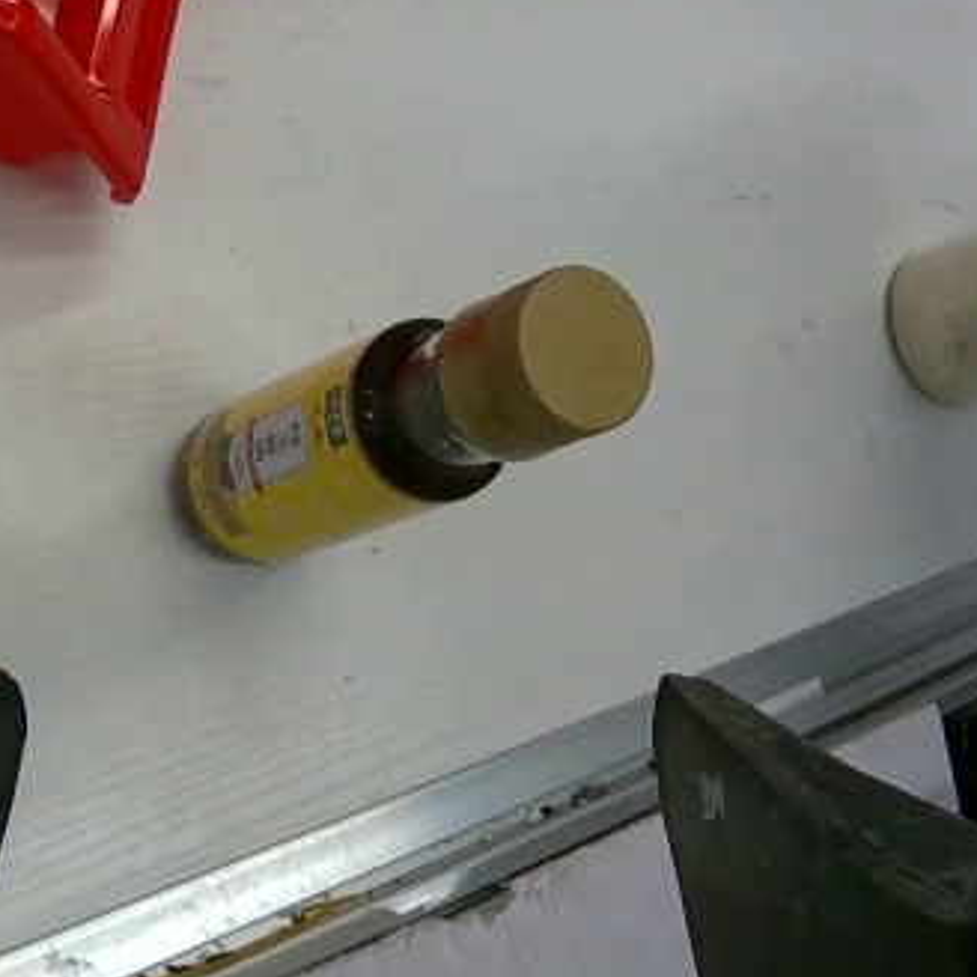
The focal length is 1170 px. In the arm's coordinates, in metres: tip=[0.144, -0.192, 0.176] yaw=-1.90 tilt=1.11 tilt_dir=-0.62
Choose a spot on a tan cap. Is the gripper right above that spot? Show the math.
Tan cap: at (546, 364)
Spot straight below the gripper: (25, 717)
Error right in the picture ~ 0.043 m
Error up in the picture ~ 0.054 m
Picture right, in the arm's axes = (cos(yaw), sin(yaw)) = (cos(-1.90), sin(-1.90)) = (-0.323, -0.946)
Picture up, in the arm's axes = (-sin(yaw), cos(yaw)) = (0.946, -0.323)
Move = error right * picture right + error up * picture up = 0.043 * (-0.323, -0.946) + 0.054 * (0.946, -0.323) = (0.037, -0.058) m
New position = tip + move = (0.144, -0.192) + (0.037, -0.058) = (0.181, -0.250) m
Distance to move = sqrt(0.037**2 + (-0.058)**2) = 0.069 m
Lined up (within 0.02 m)? 0.069 >= 0.02, so no
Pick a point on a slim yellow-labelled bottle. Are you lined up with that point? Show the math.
Slim yellow-labelled bottle: at (391, 430)
Spot straight below the gripper: (25, 717)
Error right in the picture ~ 0.039 m
Error up in the picture ~ 0.052 m
Picture right, in the arm's axes = (cos(yaw), sin(yaw)) = (cos(-1.90), sin(-1.90)) = (-0.323, -0.946)
Picture up, in the arm's axes = (-sin(yaw), cos(yaw)) = (0.946, -0.323)
Move = error right * picture right + error up * picture up = 0.039 * (-0.323, -0.946) + 0.052 * (0.946, -0.323) = (0.037, -0.054) m
New position = tip + move = (0.144, -0.192) + (0.037, -0.054) = (0.181, -0.246) m
Distance to move = sqrt(0.037**2 + (-0.054)**2) = 0.065 m
Lined up (within 0.02 m)? 0.065 >= 0.02, so no
